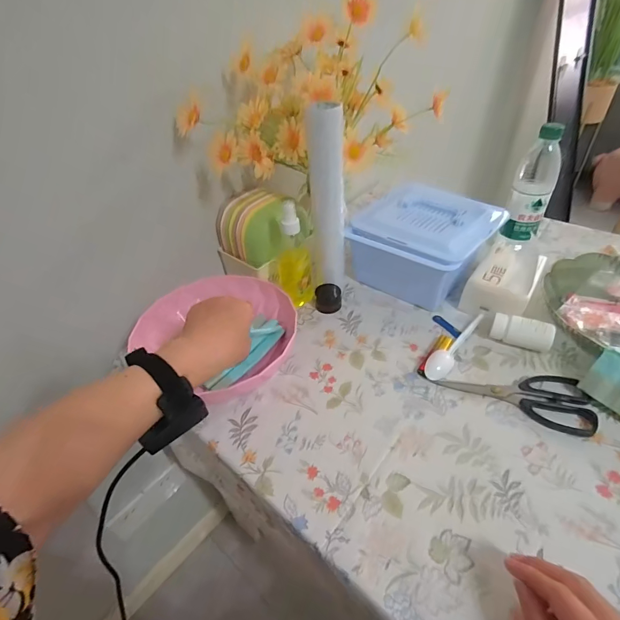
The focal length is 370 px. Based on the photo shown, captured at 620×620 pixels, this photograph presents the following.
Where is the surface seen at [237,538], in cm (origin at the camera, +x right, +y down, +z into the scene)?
(-20.4, 64.4, 103.3)

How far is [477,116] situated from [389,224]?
1221mm

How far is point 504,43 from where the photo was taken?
4.494 ft

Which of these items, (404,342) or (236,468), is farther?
(404,342)

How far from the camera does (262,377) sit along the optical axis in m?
0.474

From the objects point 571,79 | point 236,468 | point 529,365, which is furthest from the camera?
point 571,79

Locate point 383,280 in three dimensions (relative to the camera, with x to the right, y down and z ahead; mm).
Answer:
(134, -55, 678)

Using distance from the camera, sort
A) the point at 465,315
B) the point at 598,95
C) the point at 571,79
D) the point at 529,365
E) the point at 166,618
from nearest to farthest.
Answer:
1. the point at 529,365
2. the point at 465,315
3. the point at 166,618
4. the point at 571,79
5. the point at 598,95

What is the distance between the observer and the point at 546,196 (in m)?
0.643

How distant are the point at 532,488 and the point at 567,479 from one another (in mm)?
42

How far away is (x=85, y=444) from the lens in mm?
284

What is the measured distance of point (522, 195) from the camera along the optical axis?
64.9cm

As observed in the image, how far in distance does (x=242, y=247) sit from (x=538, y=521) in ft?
1.788

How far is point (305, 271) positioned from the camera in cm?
61.7

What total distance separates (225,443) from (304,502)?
124 millimetres

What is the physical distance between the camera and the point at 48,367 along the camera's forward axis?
566 mm

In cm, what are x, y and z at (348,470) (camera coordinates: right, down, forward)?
(4.5, 18.4, 42.2)

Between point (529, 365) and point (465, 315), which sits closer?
point (529, 365)

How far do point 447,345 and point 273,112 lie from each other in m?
0.459

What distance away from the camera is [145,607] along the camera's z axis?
0.921 m

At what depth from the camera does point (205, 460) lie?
0.584m

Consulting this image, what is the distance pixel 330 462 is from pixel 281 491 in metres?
0.063

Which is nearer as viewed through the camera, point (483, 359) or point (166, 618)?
point (483, 359)
